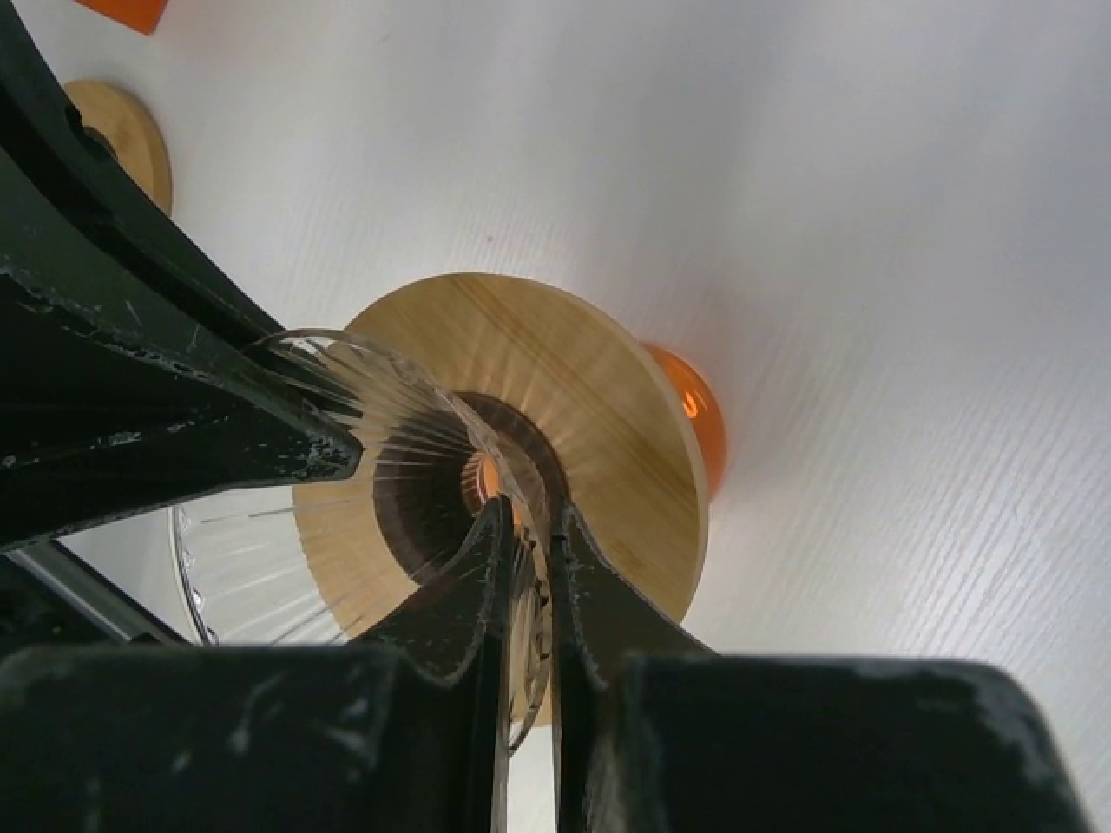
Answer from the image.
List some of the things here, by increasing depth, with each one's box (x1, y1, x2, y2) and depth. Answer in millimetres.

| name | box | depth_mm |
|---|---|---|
| wooden disc | [293, 274, 708, 637] | 157 |
| orange plastic object | [644, 344, 727, 496] | 279 |

